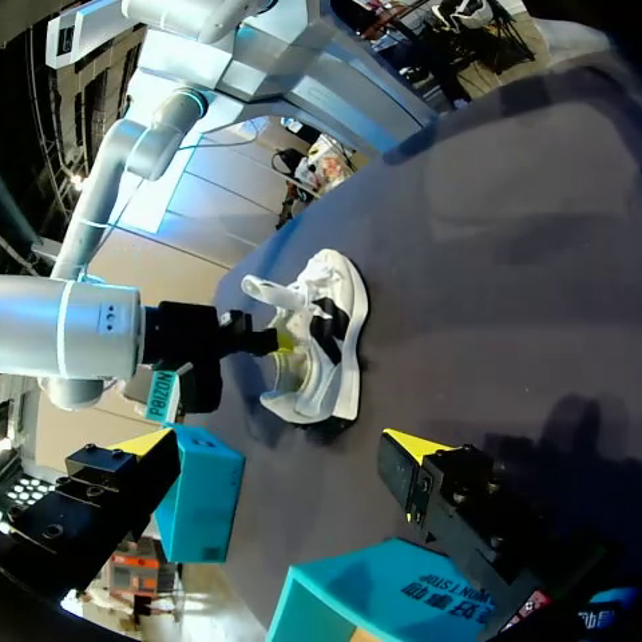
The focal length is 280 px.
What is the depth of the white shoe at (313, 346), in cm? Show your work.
Real size ≈ 20.6 cm
Opposite edges: (302, 274), (324, 419)
Size in the image = √((324 - 302)² + (419 - 274)²) = 147 px
Distance = focal length · real size / size in the image = 280 · 20.6 / 147 = 39.2 cm
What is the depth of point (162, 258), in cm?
220.5
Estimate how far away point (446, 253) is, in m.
0.306
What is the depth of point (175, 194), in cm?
225.0
